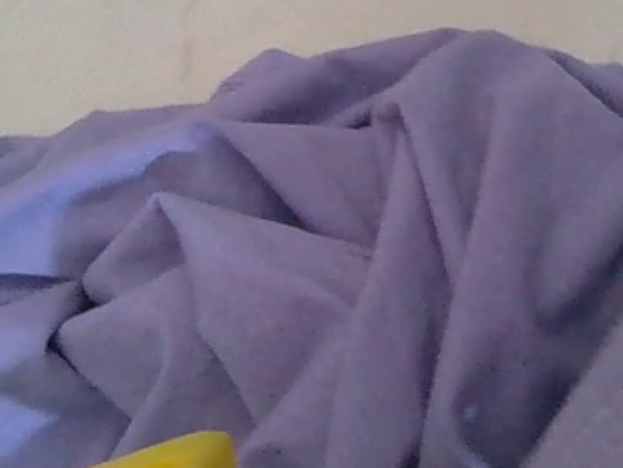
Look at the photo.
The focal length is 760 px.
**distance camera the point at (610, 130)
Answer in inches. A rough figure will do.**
8

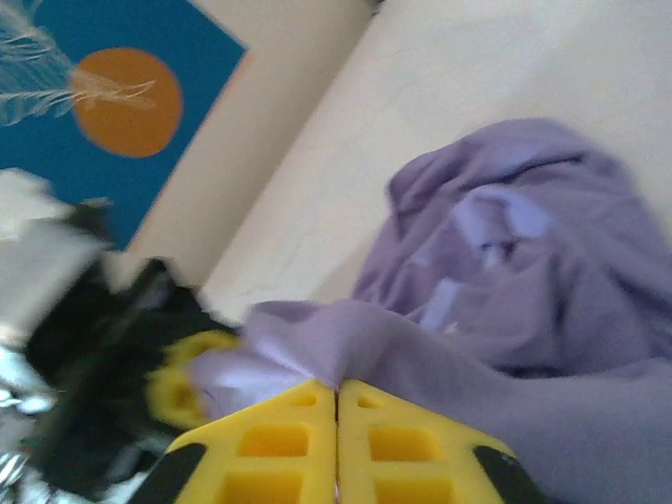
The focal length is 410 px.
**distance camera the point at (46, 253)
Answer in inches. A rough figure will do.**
5

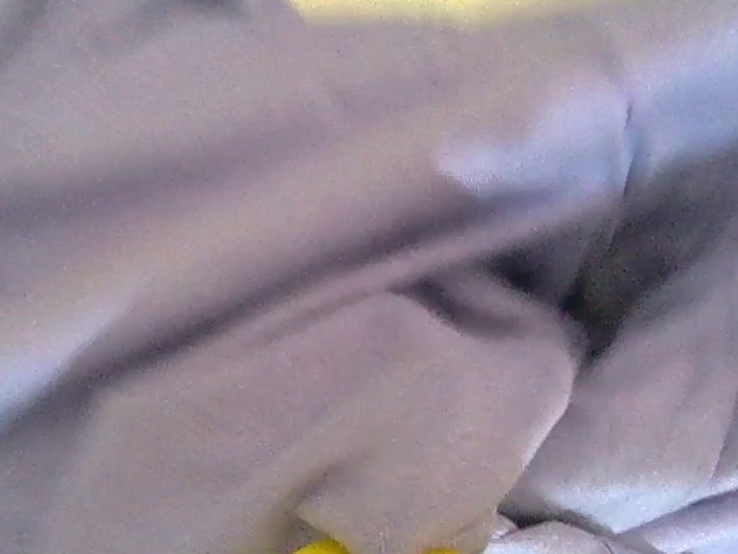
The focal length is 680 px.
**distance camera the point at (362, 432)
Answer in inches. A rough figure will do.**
4

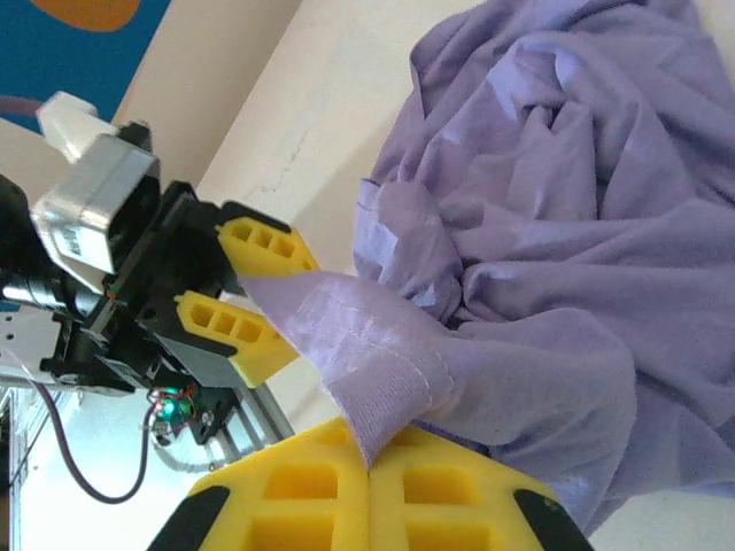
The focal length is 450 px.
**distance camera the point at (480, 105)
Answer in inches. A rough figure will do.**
13

